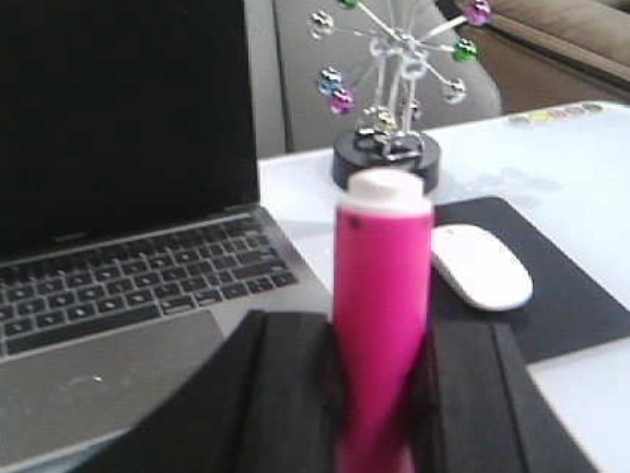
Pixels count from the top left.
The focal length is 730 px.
depth to the pink marker at (382, 376):
10.8 cm.
depth to pixel (27, 83):
52.5 cm.
depth to pixel (238, 202):
62.5 cm.
depth to pixel (288, 41):
88.9 cm.
depth to pixel (523, 6):
151.9 cm.
depth to pixel (190, 71):
56.7 cm.
pixel (241, 208) depth estimate:
62.4 cm.
